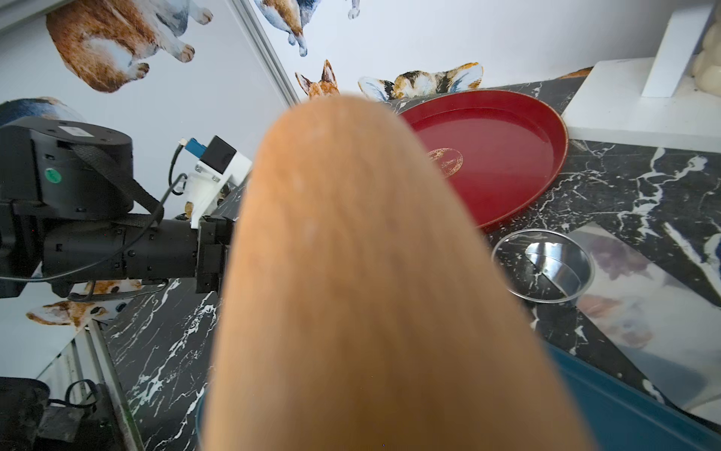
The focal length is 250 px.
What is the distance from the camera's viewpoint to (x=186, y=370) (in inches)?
13.90

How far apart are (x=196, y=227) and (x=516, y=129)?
0.444m

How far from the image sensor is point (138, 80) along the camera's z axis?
533mm

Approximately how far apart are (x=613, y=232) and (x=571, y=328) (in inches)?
4.13

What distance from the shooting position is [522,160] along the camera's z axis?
1.093ft

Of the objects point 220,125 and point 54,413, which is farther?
point 220,125

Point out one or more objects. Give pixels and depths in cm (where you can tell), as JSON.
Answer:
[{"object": "metal ring cutter", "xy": [542, 265]}, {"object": "empty red plate", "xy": [487, 156], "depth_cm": 36.2}]

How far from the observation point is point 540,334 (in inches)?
8.51

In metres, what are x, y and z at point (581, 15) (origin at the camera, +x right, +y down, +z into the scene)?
(0.342, -0.292, 0.370)

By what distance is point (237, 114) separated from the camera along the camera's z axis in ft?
2.302

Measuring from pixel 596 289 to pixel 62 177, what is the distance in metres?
0.444

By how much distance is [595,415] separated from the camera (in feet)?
0.570

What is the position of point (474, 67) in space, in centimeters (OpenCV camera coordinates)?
(24.3, -29.2, 49.0)

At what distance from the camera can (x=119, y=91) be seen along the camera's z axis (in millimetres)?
515

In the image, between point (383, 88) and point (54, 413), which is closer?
point (54, 413)

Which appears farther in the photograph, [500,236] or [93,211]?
[500,236]

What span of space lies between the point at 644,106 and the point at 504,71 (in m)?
0.229

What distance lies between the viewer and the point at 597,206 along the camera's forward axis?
262 millimetres
